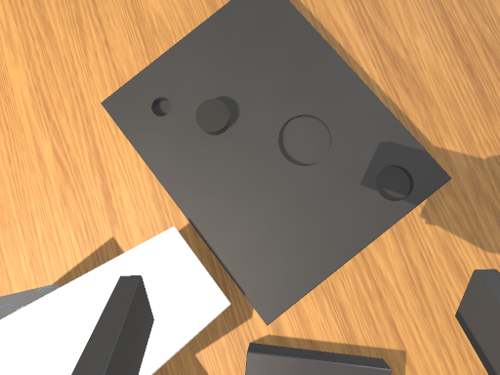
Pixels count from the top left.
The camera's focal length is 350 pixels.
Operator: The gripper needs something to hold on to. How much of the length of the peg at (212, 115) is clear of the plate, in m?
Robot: 0.007 meters.
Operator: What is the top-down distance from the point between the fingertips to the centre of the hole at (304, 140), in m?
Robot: 0.069 meters.
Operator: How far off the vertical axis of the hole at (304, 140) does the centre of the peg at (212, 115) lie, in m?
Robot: 0.054 meters.
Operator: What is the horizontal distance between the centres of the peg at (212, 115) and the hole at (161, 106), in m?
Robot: 0.034 meters.
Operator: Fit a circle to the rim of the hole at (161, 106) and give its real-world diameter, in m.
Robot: 0.012 meters.
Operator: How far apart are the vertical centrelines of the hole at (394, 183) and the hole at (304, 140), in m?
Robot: 0.055 meters.
